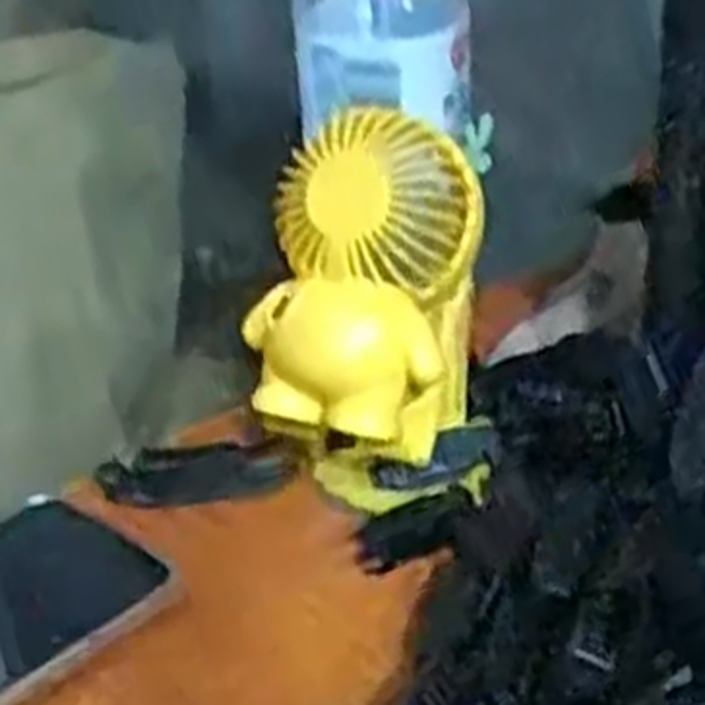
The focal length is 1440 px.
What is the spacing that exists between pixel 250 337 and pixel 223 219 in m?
0.45

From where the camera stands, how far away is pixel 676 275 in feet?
1.74

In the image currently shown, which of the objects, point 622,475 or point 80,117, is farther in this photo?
point 80,117

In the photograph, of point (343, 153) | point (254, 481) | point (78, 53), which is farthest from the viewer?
point (78, 53)

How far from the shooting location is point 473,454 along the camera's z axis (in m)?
0.55

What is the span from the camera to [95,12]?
2.730 feet

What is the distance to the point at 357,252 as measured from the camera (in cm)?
47.4

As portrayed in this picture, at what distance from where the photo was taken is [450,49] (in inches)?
21.91

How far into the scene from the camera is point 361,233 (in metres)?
0.47

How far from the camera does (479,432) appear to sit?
21.85 inches

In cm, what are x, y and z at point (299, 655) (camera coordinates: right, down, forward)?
(-1.8, 10.1, 47.5)

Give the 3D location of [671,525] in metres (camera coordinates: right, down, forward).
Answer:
(0.099, 0.053, 0.441)

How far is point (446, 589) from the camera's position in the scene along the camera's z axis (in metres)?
0.49

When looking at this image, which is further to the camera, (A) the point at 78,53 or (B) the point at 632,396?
(A) the point at 78,53

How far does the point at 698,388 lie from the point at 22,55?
515 millimetres

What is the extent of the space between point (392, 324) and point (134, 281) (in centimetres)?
50.5

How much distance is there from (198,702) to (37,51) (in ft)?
1.67

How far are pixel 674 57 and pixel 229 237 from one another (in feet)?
1.60

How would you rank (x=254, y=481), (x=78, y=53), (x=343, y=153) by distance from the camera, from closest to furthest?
(x=343, y=153), (x=254, y=481), (x=78, y=53)

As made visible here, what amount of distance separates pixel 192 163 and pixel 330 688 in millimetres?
503

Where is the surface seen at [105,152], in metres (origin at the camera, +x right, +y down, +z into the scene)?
(-0.150, -0.120, 0.902)

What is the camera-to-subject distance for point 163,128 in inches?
34.94
